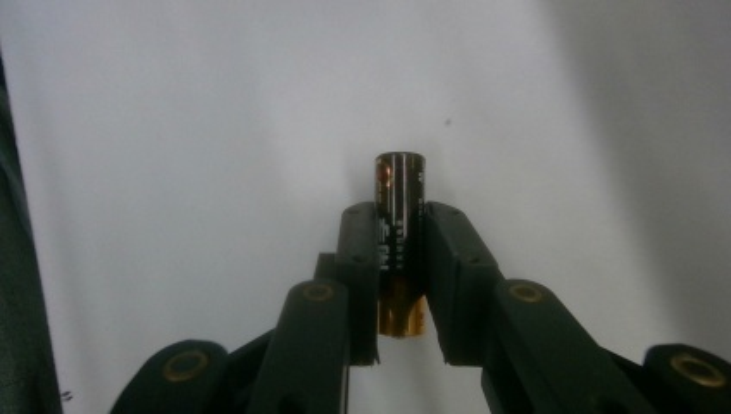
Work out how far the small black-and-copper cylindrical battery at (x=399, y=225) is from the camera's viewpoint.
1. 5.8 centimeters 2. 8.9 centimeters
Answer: 2
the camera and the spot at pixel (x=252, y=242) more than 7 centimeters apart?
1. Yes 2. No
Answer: 1
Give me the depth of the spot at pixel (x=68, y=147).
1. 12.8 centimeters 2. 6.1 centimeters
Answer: 1
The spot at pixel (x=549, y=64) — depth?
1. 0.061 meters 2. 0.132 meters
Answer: 2
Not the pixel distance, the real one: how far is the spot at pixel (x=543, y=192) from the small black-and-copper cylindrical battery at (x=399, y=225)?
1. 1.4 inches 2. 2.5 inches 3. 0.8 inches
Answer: 2
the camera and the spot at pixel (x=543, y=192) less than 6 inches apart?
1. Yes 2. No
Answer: 1
